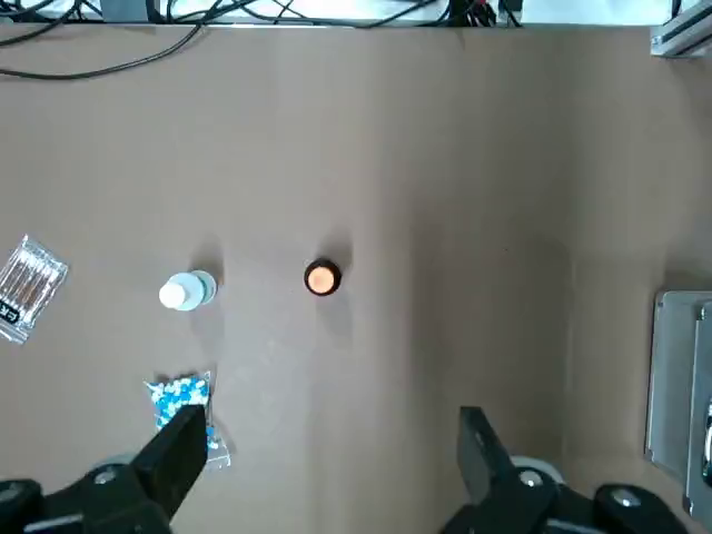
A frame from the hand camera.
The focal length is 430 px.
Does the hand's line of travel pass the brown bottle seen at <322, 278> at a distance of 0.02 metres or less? No.
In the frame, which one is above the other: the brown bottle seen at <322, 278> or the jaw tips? The brown bottle seen at <322, 278>.
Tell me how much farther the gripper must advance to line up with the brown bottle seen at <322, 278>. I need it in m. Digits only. 0.342
